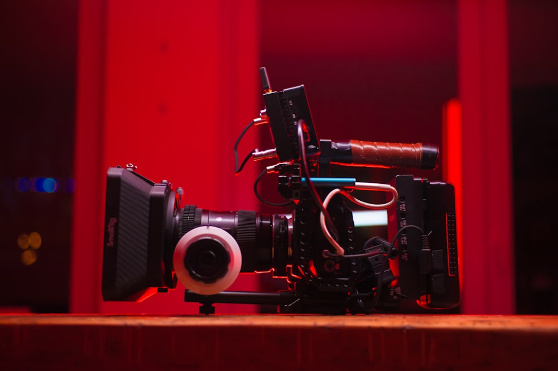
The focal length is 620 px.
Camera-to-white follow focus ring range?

64.4 cm

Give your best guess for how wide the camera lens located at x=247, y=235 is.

7.9 cm

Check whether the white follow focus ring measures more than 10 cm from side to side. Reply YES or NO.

NO

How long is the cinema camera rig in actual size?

38.6 cm

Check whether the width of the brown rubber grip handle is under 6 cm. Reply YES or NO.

YES

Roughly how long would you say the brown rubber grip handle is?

12.2 cm

